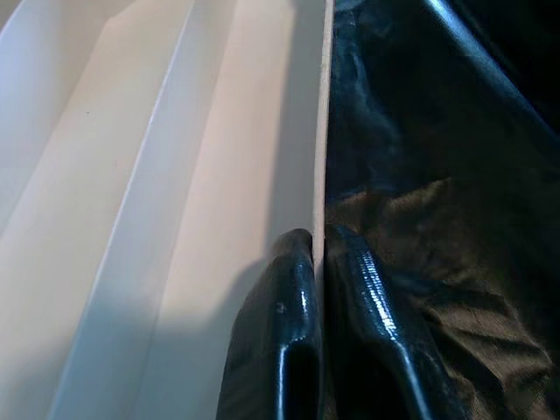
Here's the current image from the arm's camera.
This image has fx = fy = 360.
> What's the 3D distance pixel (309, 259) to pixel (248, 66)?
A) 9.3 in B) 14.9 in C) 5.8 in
C
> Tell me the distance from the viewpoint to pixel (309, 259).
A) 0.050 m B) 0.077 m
B
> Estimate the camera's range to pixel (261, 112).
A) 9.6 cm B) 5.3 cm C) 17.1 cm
C
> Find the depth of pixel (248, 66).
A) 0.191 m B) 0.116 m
A
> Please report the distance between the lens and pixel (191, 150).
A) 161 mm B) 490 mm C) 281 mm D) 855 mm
A
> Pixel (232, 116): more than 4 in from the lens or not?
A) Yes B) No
A
